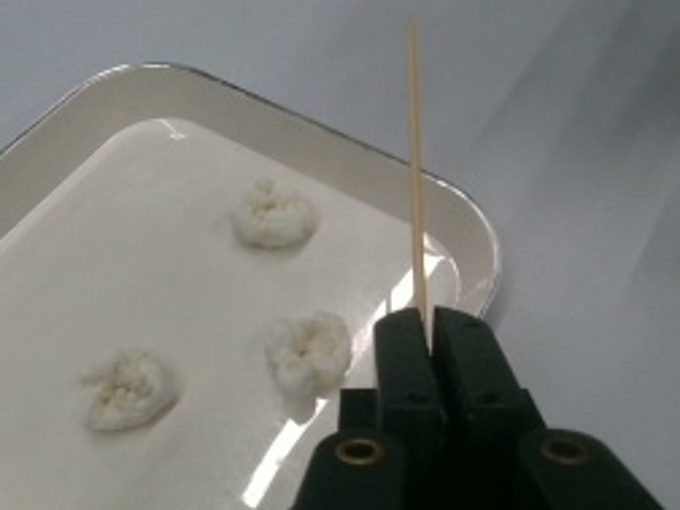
**In a mirrored copy of this image, which would be further right, the white puff at <273, 217> or the thin wooden stick at <408, 31>?**
The white puff

**If the thin wooden stick at <408, 31> drifted to the left in the image and the white puff at <273, 217> didn't move, would the two get closer horizontally?**
Yes

